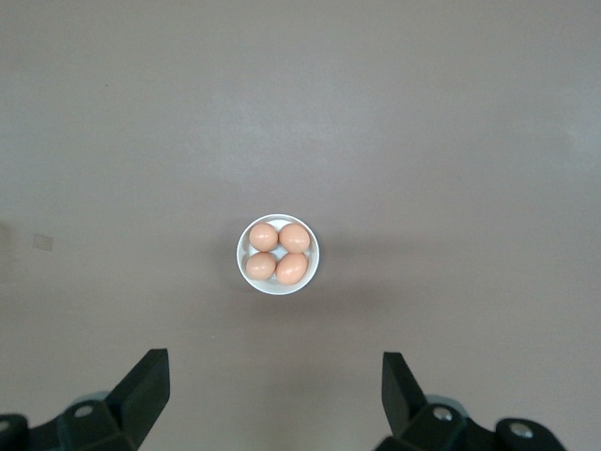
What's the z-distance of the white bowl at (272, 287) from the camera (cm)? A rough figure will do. 54
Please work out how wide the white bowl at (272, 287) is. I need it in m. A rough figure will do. 0.12
